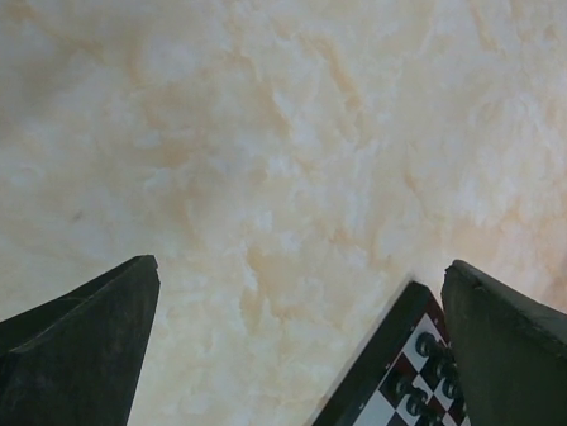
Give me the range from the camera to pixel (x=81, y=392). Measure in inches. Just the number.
4.0
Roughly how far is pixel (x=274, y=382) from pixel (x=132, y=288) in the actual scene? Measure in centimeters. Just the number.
18.5
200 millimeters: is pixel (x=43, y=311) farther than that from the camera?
No.
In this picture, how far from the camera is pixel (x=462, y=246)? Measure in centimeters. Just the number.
39.6
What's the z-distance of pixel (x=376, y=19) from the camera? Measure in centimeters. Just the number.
29.5
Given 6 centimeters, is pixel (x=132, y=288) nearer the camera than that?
No.
